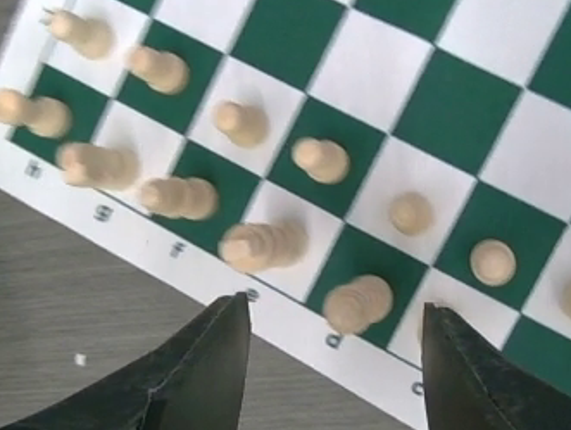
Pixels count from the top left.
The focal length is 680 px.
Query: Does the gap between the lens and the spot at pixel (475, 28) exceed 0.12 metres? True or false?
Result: True.
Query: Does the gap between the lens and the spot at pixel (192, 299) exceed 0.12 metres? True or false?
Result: True.
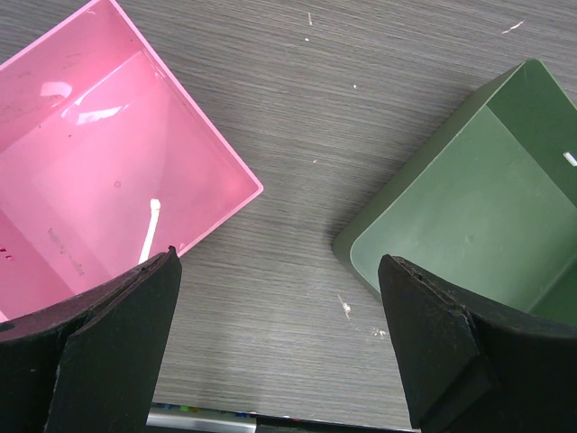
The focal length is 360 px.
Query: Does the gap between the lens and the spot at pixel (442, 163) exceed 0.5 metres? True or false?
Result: False.
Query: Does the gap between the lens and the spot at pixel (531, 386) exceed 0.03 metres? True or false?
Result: True.
